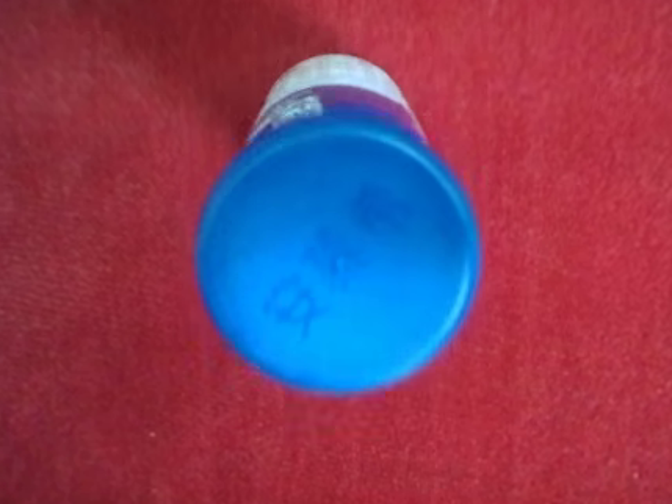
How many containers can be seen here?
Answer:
There is just one container.
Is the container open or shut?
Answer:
It is shut, with its lid on.
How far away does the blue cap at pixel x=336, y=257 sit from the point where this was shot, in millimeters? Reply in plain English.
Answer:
I'd say 166 mm.
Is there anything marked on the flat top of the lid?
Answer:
Yes, there are faint, dark handwritten-looking characters running diagonally across it.
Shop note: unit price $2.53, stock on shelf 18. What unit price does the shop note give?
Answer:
$2.53
